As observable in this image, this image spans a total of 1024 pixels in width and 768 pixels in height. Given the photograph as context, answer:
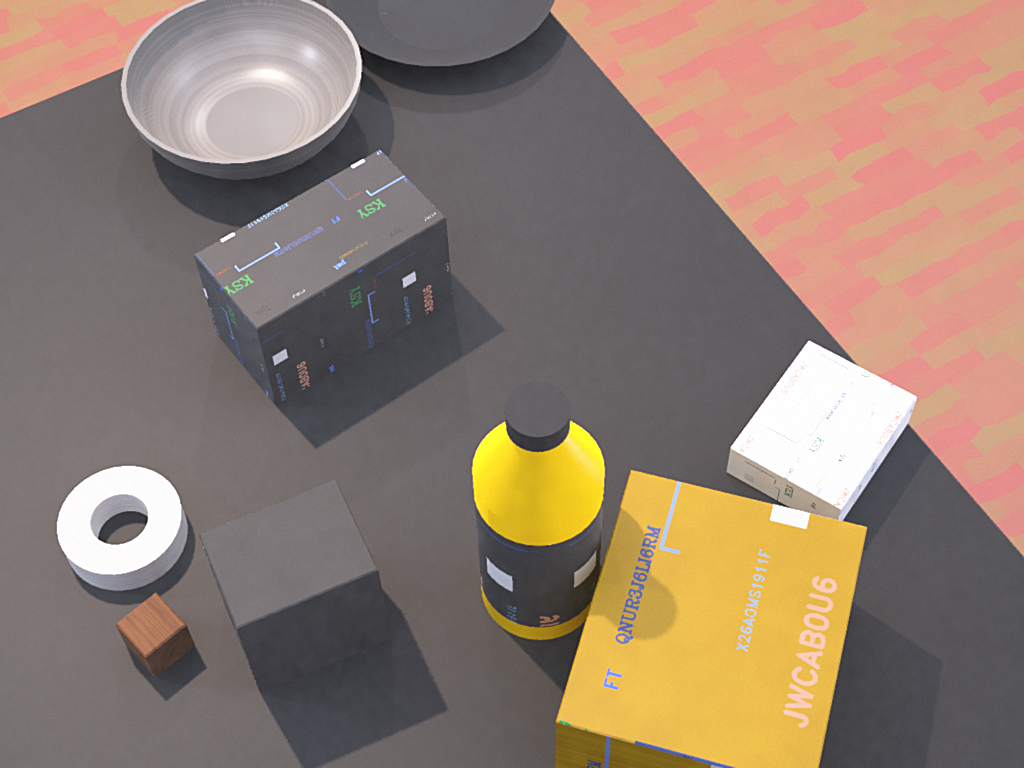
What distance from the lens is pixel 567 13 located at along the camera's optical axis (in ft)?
7.521

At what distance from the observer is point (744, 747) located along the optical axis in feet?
2.479

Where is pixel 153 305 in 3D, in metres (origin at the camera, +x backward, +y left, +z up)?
(-1.002, 0.218, 0.048)

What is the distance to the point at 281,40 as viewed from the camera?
1100 millimetres

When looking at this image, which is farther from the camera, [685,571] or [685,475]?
[685,475]

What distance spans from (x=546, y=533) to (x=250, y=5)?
48.9 cm

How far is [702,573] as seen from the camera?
2.644 ft

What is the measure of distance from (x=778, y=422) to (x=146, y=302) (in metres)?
0.388

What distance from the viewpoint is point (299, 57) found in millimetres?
1098

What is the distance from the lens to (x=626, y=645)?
0.785m

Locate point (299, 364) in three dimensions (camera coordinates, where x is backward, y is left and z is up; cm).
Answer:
(-94.4, 12.2, 1.1)

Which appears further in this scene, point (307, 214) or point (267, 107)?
point (267, 107)

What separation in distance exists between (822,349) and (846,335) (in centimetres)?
106.0

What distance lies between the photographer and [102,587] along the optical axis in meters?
0.894

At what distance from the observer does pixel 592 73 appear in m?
1.104

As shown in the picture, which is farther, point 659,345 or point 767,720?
point 659,345

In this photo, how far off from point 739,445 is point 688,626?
0.148 metres

